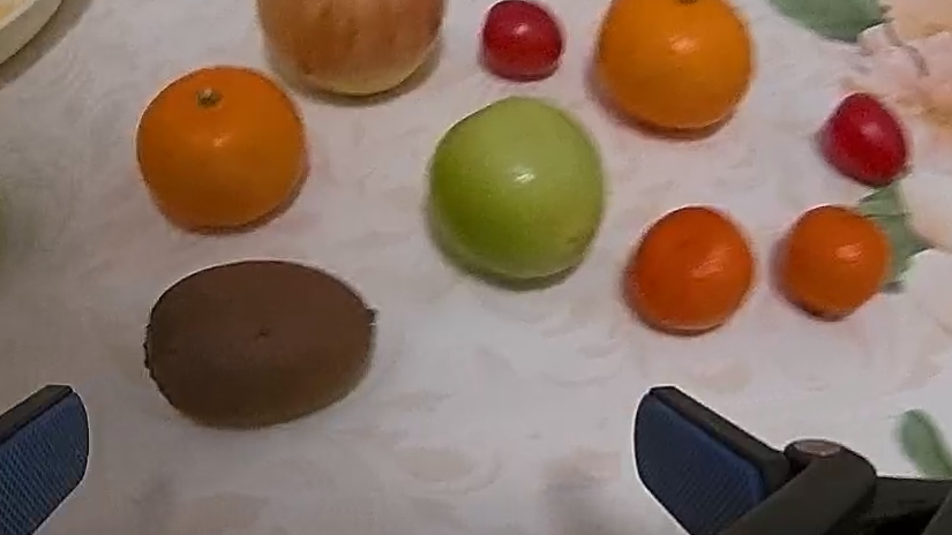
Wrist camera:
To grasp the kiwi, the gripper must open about 6.4 cm.
